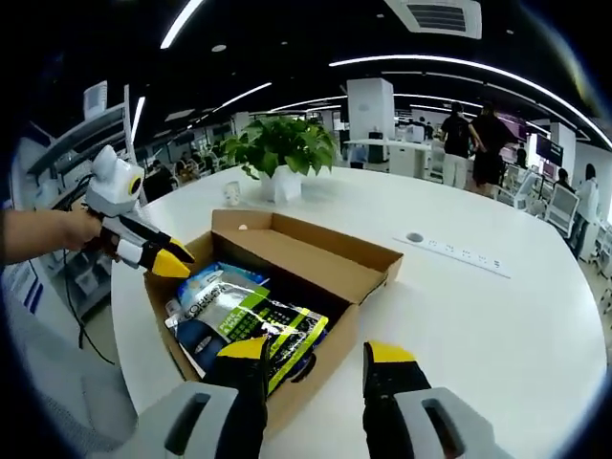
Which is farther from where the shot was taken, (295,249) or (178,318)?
(295,249)

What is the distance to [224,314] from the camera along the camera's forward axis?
197mm

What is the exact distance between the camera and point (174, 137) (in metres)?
4.39

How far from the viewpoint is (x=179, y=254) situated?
241mm

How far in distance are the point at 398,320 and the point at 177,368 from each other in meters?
0.32

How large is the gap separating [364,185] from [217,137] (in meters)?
6.45

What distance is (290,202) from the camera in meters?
0.66

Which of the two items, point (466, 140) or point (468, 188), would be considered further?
point (468, 188)

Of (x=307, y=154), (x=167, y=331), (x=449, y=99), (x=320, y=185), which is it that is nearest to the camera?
(x=167, y=331)

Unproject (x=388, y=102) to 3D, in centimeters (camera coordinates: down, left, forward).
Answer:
(-374.8, -193.5, 400.7)

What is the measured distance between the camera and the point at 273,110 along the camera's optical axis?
523.7 cm

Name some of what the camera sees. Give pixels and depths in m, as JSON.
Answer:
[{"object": "round grommet", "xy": [415, 237], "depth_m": 0.421}, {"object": "flat white strip", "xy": [465, 257], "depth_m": 0.342}, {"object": "shiny dark pouch", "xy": [253, 330], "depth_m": 0.179}]

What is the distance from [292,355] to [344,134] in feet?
18.89

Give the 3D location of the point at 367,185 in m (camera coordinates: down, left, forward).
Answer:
(-0.244, -0.214, 0.766)

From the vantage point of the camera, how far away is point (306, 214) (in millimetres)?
566

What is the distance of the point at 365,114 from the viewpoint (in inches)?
167.72

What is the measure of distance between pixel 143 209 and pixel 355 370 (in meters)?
1.47

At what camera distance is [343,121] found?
195.13 inches
